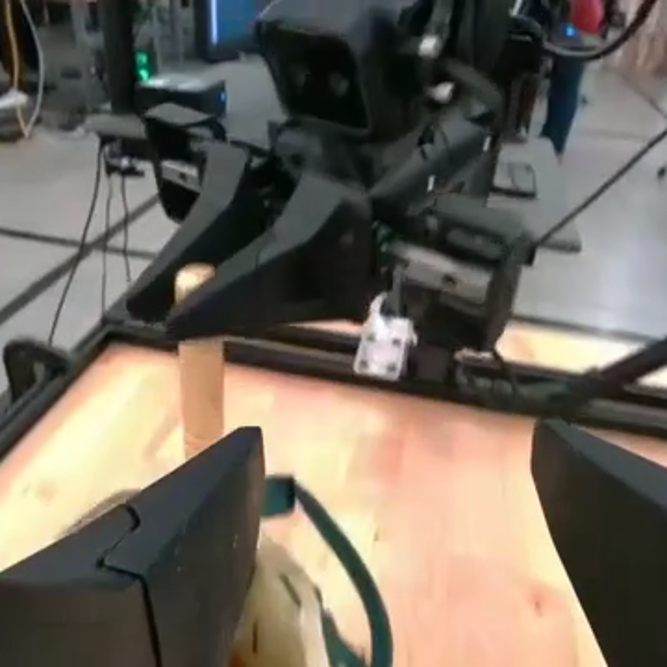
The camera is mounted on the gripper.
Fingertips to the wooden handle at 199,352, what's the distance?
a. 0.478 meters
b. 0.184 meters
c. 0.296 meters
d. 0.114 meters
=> d
